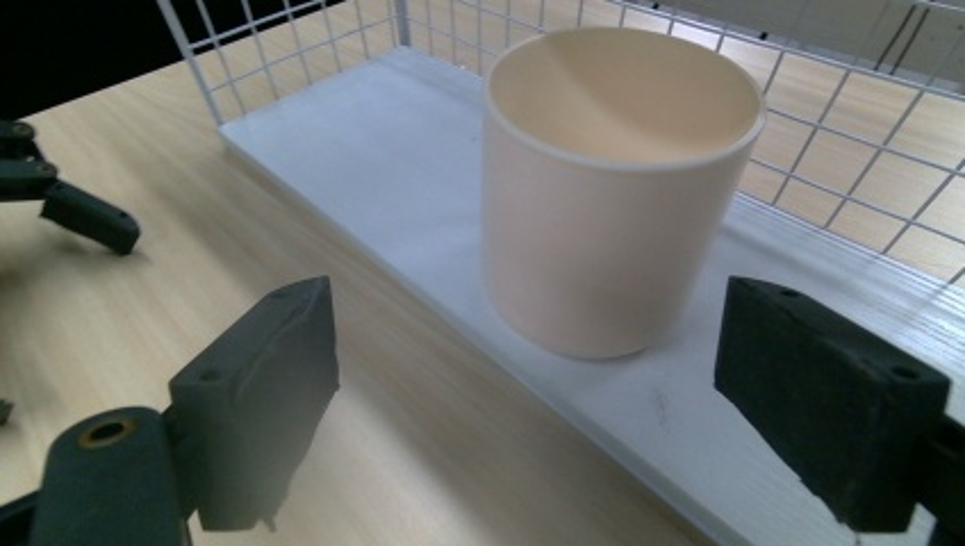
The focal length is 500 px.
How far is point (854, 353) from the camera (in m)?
0.068
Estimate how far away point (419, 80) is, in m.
0.338
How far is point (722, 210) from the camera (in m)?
0.146
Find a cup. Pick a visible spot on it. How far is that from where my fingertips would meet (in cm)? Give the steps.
Where the fingertips would meet: at (520, 310), depth ≈ 11.2 cm
Cup: at (624, 119), depth ≈ 18.9 cm
Forward = object depth - fingertip depth = 18.9 - 11.2 = 7.7 cm
Right of the fingertips ≈ 4.6 cm
Down from the fingertips ≈ -6.8 cm
Total distance = √(forward² + right² + down²) = √(7.7² + 4.6² + (-6.8)²) = 11.3 cm
